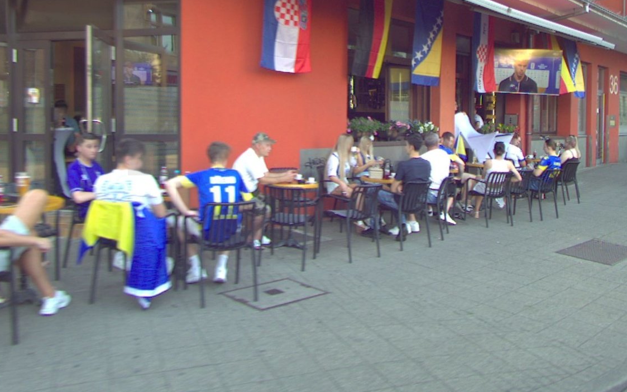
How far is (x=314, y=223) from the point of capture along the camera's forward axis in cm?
731

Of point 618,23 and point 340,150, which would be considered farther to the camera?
point 618,23

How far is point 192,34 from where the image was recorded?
272 inches

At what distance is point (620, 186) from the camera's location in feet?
41.2

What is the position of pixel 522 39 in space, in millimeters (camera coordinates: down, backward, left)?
(-3441, -12557, -4783)

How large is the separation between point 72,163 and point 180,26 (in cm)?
242

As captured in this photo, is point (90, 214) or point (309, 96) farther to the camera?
point (309, 96)

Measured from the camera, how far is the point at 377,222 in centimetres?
698

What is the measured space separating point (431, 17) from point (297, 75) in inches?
122

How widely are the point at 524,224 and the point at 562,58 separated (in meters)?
6.55

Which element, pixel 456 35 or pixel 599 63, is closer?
pixel 456 35

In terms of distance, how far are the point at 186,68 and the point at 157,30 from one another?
2.02 feet

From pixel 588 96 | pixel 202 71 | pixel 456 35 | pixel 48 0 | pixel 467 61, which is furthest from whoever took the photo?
pixel 588 96

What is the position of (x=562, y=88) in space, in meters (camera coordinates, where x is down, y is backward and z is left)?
(-2.44, -13.00, -5.84)

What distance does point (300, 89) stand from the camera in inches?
303

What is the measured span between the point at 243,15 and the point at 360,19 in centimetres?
187

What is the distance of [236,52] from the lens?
7.11 m

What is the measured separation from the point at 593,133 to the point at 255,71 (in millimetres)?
12796

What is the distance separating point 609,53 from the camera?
1703 centimetres

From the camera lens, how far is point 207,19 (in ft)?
22.7

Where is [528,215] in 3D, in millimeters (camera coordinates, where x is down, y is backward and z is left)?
(284, -9110, -3456)

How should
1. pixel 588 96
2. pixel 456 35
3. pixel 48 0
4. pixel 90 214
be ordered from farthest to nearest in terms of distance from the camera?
pixel 588 96, pixel 456 35, pixel 48 0, pixel 90 214

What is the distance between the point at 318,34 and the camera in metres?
7.85
